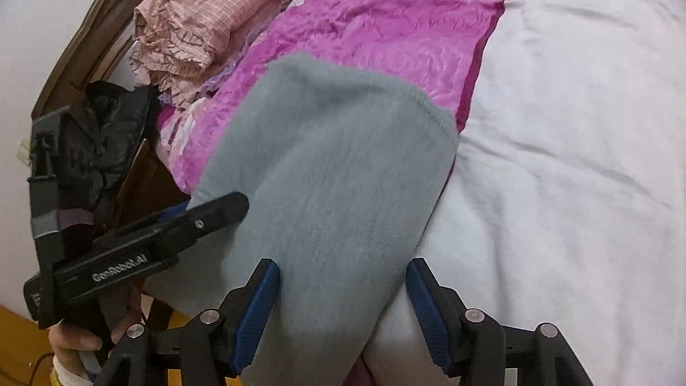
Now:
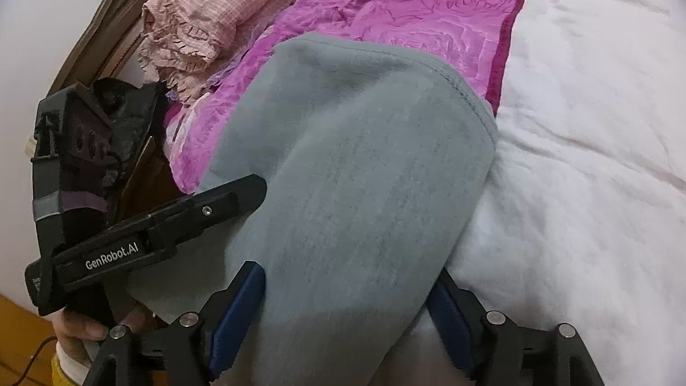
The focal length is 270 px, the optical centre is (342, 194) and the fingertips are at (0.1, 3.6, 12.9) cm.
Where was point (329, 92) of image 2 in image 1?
[316, 107]
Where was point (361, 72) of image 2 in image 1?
[343, 92]
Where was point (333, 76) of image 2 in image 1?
[320, 93]
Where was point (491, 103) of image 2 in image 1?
[461, 116]
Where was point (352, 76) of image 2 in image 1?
[336, 95]
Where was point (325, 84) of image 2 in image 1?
[313, 100]
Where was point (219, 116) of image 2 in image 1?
[220, 121]
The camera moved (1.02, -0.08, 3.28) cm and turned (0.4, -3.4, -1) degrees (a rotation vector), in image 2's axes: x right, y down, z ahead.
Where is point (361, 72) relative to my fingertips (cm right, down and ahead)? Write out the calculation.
Match in image 1: (343, 92)
Lens distortion: too large to triangulate
Depth by eye ≈ 11.2 cm
Right of the camera ≈ 0.8 cm
Down from the camera ≈ -5.5 cm
From the fingertips = (right, down, depth) - fingertips = (0.8, -5.5, 11.2) - (0.1, 3.6, 12.9) = (0.7, -9.1, -1.7) cm
Between the fingers? no
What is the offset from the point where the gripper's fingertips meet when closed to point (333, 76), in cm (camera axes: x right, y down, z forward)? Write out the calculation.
Match in image 1: (320, 93)
Lens distortion: too large to triangulate
Depth by eye ≈ 12.0 cm
Right of the camera ≈ -0.4 cm
Down from the camera ≈ -5.6 cm
From the fingertips = (right, down, depth) - fingertips = (-0.4, -5.6, 12.0) - (0.1, 3.6, 12.9) = (-0.5, -9.2, -0.9) cm
Between the fingers? no
